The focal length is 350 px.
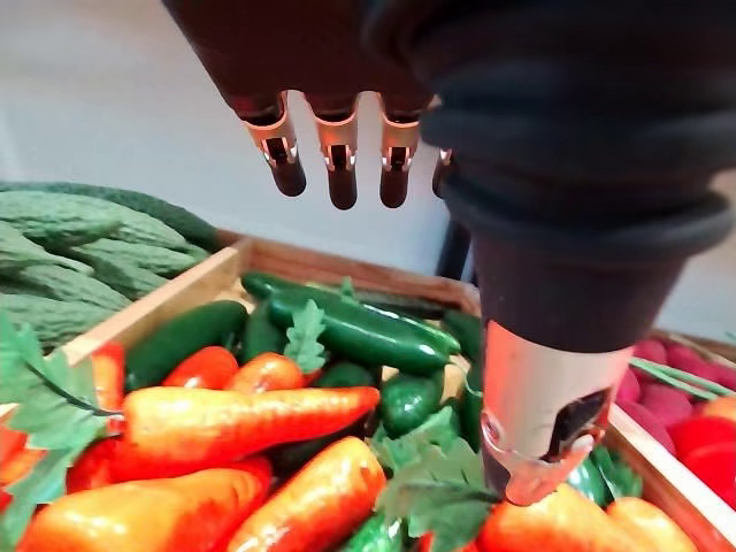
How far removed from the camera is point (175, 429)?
151 mm

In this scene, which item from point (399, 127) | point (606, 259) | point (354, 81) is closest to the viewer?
point (606, 259)

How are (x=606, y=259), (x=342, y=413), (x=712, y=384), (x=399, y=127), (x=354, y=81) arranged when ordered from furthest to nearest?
1. (x=712, y=384)
2. (x=342, y=413)
3. (x=399, y=127)
4. (x=354, y=81)
5. (x=606, y=259)

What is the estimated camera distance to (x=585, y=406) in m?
0.07

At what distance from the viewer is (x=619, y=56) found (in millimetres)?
38

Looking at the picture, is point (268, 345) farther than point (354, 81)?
Yes

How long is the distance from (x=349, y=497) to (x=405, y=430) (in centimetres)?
5.7

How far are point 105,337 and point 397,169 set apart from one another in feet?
0.70

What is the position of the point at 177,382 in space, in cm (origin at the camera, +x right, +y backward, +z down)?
(-12.6, -21.9, 6.2)

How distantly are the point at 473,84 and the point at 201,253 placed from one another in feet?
1.45

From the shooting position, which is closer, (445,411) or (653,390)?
(445,411)

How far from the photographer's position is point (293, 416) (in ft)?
0.62

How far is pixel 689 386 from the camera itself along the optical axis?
33.2 cm

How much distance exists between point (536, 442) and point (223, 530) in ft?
0.46

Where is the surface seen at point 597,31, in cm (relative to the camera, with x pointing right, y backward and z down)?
(2.4, -3.8, -2.8)

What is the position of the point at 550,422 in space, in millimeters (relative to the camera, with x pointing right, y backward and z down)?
(35, -69, 28)

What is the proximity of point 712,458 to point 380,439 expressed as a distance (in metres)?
0.23

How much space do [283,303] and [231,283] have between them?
176 millimetres

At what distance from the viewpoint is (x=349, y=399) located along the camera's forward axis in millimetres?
219

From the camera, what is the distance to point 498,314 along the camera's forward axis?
0.06 meters

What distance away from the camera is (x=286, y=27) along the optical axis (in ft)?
0.21

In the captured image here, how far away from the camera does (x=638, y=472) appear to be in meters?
0.22
